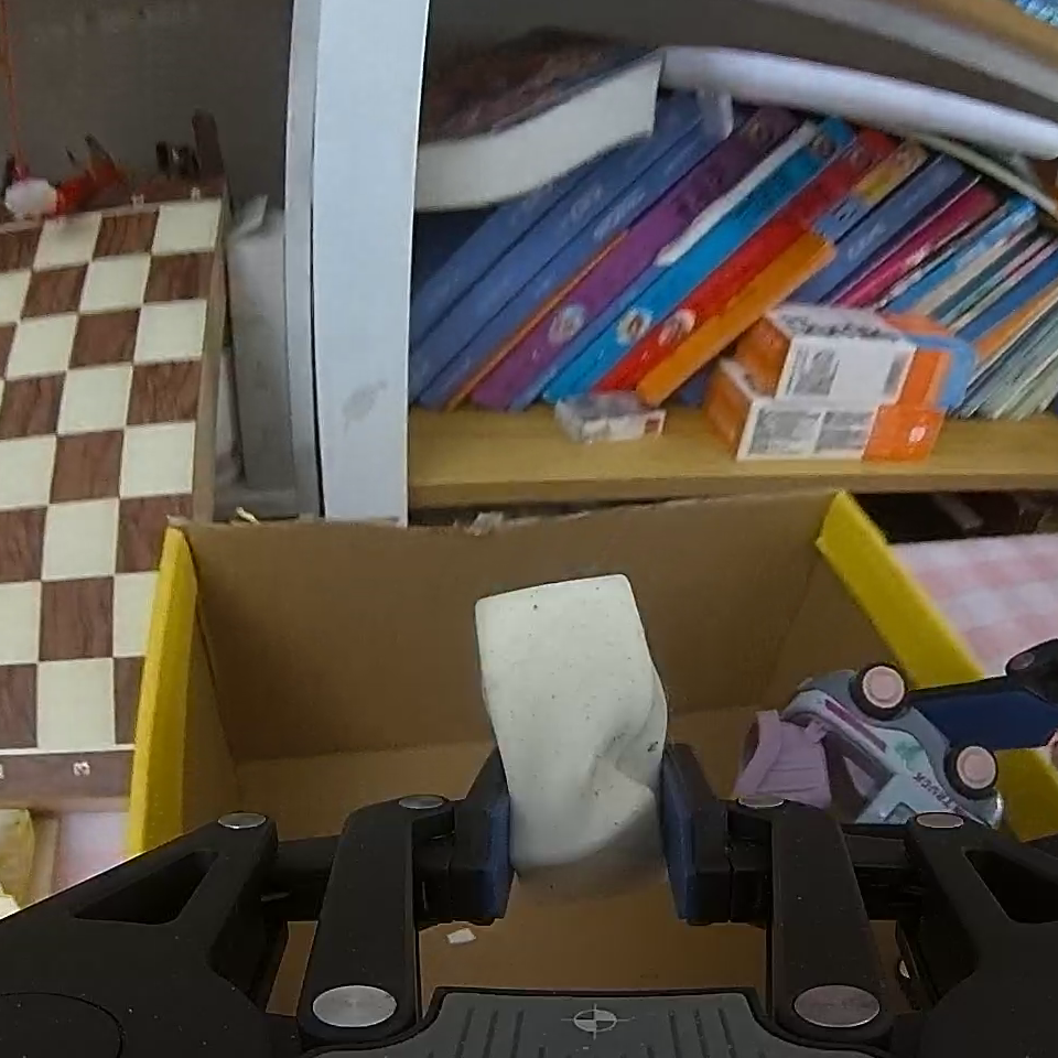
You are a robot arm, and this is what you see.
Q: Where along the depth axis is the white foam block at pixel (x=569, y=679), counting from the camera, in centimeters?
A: The camera is 13.6 cm from the white foam block at pixel (x=569, y=679).
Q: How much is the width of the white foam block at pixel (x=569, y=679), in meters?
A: Around 0.029 m, I'd say.
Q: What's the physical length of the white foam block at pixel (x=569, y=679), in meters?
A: My estimate is 0.054 m.
